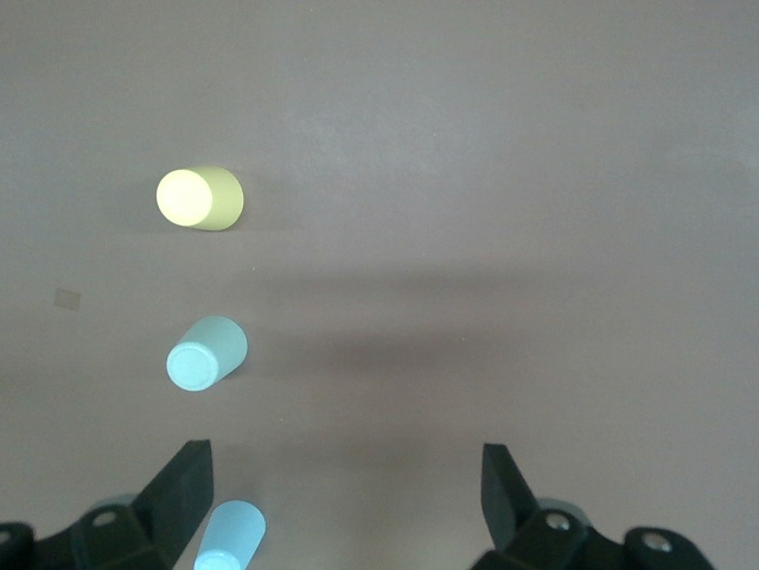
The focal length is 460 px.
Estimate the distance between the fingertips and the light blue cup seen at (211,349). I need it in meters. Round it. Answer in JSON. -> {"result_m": 0.38}
